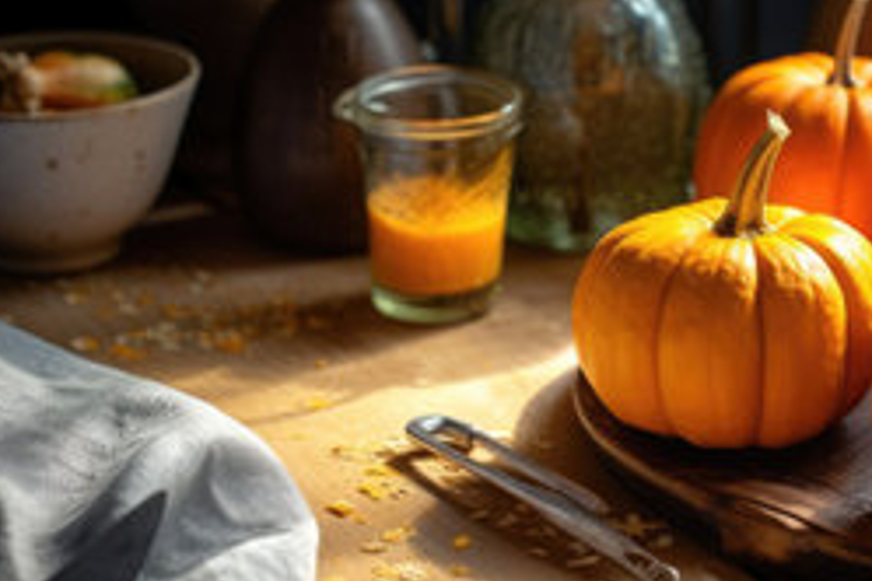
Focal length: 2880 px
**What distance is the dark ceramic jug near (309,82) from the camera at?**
1.52 meters

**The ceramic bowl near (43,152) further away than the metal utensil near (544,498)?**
Yes

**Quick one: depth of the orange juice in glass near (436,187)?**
1.45 meters

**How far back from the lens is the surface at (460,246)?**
1.45 meters

